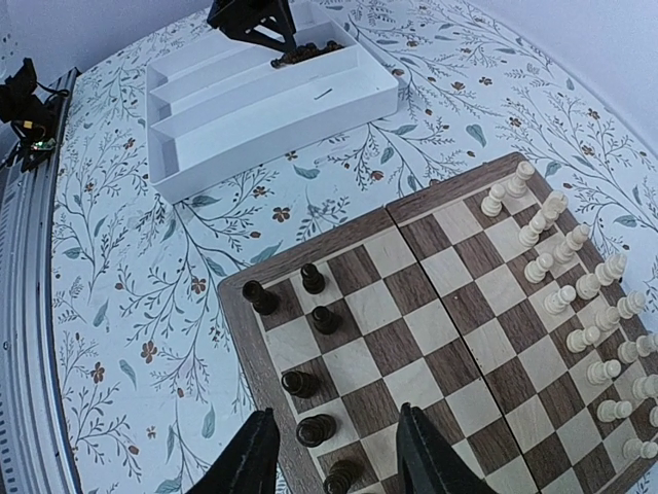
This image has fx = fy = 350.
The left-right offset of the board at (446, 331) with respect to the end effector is seventy-six millimetres right.
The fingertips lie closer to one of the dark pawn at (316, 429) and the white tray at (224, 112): the dark pawn.
